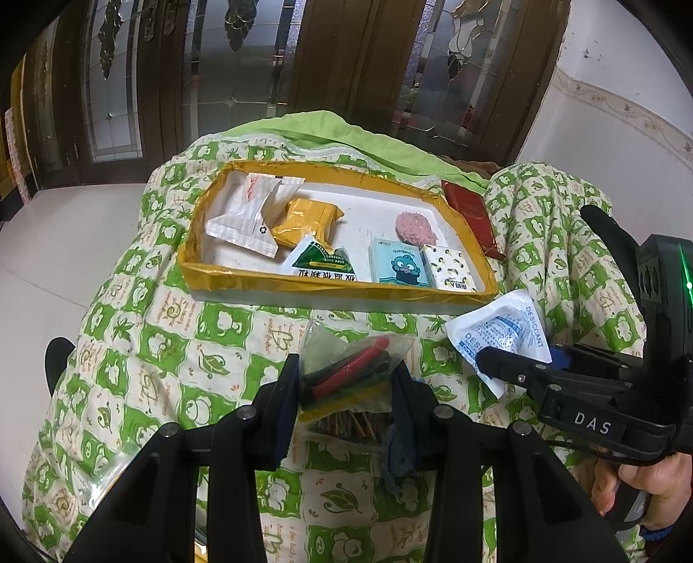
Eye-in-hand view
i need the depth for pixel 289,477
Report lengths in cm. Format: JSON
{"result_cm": 14.3}
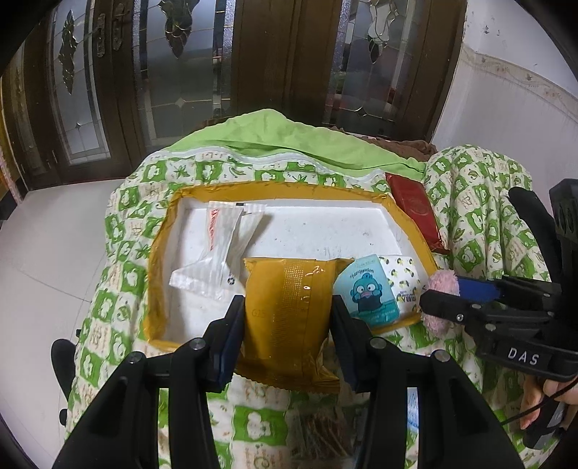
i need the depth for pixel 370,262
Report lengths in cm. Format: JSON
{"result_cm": 22.2}
